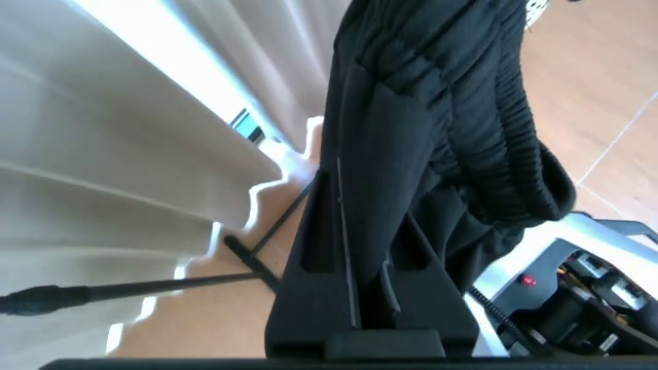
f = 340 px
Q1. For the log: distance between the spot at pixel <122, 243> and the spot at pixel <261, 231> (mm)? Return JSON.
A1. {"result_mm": 519}

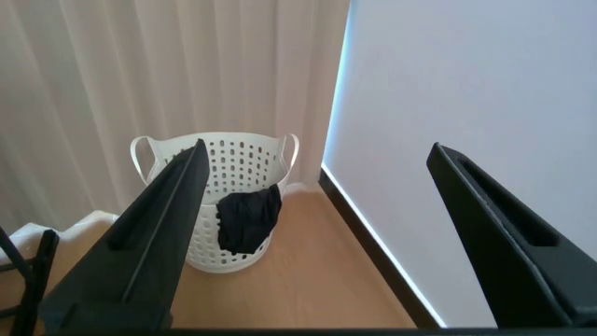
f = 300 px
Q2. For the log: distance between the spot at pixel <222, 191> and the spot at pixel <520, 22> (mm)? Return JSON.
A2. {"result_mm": 1000}

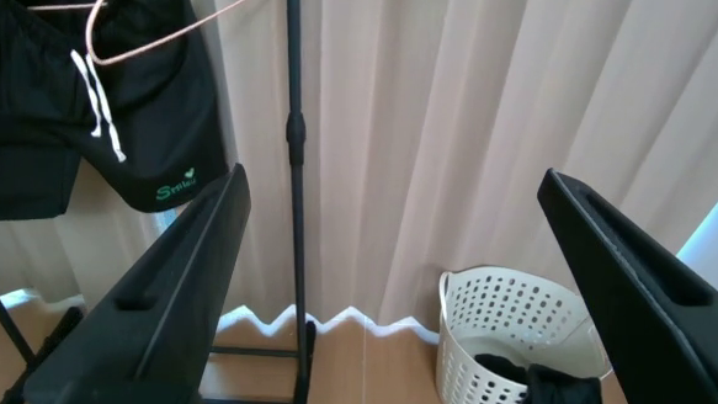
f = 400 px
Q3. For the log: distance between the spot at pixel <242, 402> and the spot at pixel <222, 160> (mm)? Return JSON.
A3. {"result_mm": 687}

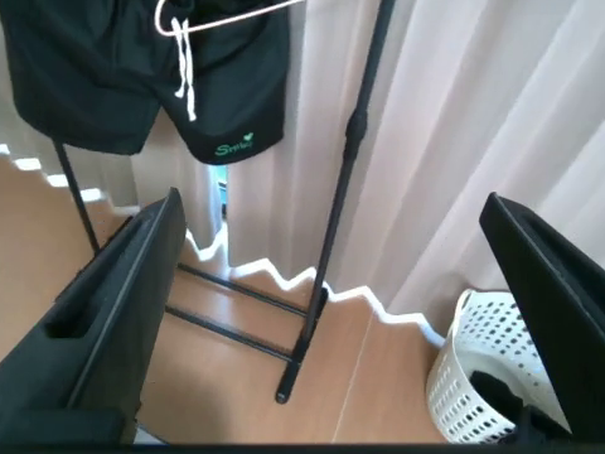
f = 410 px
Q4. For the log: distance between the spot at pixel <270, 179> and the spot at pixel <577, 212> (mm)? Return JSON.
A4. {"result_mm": 771}

